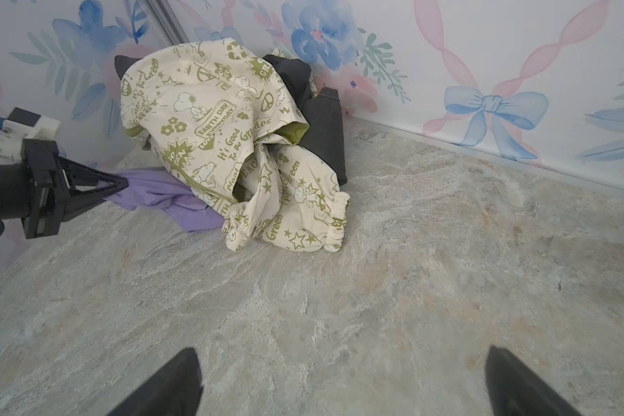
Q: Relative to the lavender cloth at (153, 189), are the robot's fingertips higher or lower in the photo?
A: Lower.
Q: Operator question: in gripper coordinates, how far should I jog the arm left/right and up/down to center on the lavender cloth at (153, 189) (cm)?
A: Left: 26.9 cm / down: 10.4 cm.
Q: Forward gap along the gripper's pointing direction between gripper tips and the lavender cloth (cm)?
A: 33.1 cm.
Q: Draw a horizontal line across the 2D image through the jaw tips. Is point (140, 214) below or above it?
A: Above.
